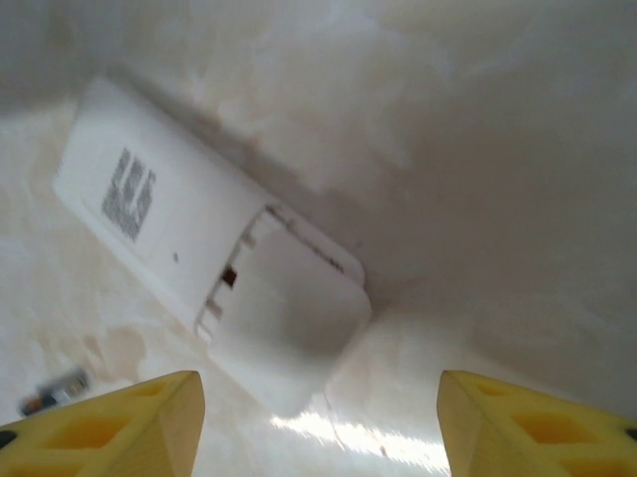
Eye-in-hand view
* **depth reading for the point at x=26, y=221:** 8 in
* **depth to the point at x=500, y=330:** 4 in
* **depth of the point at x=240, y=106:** 5 in
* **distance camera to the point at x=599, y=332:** 4 in
